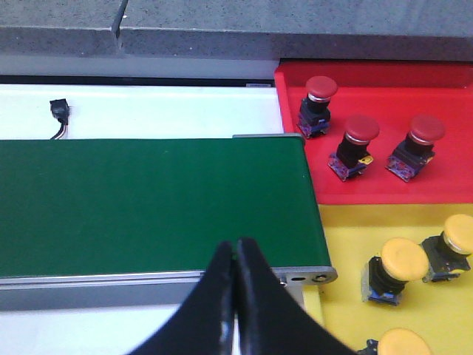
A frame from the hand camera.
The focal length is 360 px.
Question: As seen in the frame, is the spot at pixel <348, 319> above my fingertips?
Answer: no

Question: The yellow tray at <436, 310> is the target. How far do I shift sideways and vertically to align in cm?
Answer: right by 18.7 centimetres / down by 17.6 centimetres

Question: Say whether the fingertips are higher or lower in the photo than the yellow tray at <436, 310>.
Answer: higher

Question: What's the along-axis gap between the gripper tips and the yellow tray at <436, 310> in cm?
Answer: 18.1 centimetres

